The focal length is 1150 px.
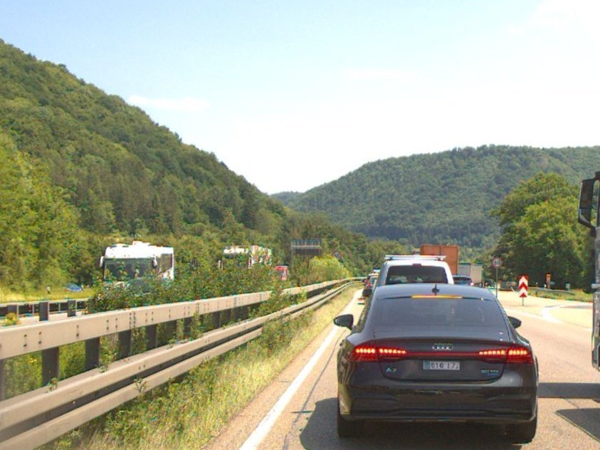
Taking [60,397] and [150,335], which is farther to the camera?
[150,335]

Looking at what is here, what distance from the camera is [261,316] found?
22.6 metres

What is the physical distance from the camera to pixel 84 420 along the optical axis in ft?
27.1

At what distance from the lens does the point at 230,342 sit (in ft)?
54.8

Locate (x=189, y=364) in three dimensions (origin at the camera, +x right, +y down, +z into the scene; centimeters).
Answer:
(-121, 147, 1279)

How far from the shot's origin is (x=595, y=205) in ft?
52.9

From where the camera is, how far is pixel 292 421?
12.1m

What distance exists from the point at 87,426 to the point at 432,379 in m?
2.91

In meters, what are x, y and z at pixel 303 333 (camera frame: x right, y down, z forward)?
(0.09, 2.37, 26.36)

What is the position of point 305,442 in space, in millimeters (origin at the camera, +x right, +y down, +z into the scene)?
(50, 1901, 10500)

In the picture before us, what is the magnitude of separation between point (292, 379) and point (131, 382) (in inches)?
280

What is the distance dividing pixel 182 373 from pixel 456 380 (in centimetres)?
383

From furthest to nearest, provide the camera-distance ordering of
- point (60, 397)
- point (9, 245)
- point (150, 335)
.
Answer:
point (9, 245), point (150, 335), point (60, 397)

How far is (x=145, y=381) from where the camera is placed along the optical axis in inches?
414

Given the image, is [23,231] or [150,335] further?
[23,231]

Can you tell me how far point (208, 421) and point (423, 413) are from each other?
2.41m

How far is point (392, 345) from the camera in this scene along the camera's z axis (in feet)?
31.7

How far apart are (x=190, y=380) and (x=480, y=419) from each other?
4.45 meters

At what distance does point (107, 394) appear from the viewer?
9.28m

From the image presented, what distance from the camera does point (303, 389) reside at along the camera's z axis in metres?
15.4

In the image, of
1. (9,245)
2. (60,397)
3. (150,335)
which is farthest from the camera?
(9,245)

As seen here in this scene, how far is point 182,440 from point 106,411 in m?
0.97
